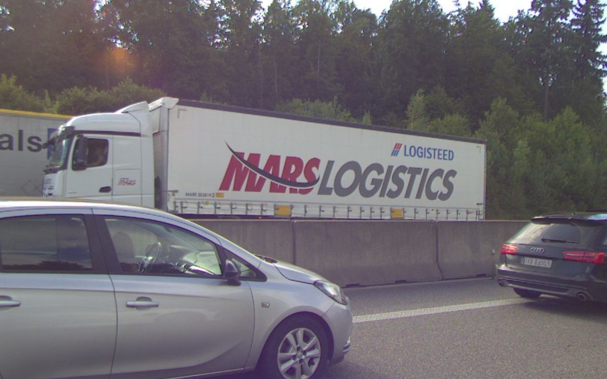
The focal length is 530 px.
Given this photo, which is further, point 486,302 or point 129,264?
point 486,302

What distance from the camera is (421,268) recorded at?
35.5 ft

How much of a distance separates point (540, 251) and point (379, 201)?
36.4 ft

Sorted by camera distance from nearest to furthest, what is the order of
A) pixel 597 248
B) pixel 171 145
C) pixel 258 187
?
pixel 597 248 → pixel 171 145 → pixel 258 187

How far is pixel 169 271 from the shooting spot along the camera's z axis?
3.74 meters

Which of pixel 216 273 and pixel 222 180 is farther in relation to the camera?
pixel 222 180

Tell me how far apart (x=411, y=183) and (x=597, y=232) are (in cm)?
1236

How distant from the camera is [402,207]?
19654mm

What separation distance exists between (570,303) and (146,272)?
700 cm

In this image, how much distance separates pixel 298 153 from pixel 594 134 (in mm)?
59107

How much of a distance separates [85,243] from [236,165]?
12.5 m

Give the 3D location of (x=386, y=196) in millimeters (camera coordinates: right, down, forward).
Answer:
(2946, 238, 19279)

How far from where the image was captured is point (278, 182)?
54.6 ft

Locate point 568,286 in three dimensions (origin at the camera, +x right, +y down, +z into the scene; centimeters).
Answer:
(366, 131, 764)

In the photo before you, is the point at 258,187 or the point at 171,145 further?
the point at 258,187

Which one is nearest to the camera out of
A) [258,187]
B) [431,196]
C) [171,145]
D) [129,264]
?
[129,264]

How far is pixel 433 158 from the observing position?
20615mm

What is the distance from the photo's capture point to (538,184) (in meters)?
48.9

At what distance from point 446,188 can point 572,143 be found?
4822 centimetres

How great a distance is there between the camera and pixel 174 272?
144 inches

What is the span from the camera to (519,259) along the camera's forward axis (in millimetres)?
8311

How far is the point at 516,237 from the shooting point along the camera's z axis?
8.34m

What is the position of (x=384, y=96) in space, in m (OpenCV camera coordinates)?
(11.29, -12.65, 76.73)
